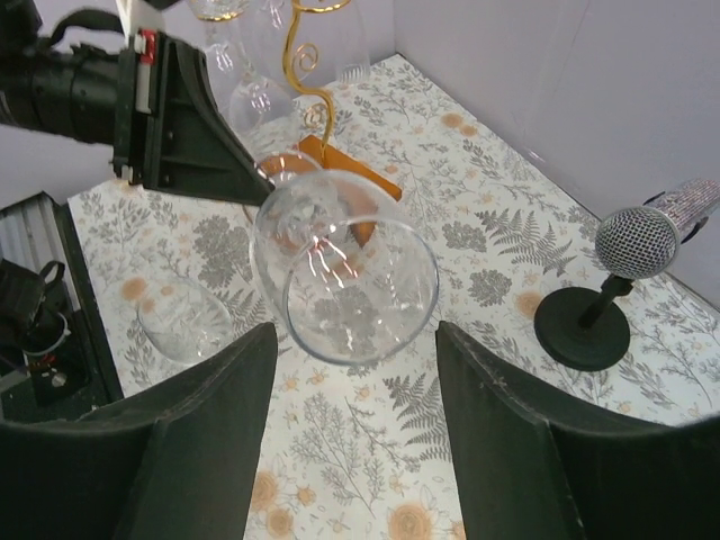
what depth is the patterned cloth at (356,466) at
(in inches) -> It's about 19.9 inches away.
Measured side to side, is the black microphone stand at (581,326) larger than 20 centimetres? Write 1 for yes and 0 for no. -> 0
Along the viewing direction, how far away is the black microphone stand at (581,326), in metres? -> It's 0.553 metres away.
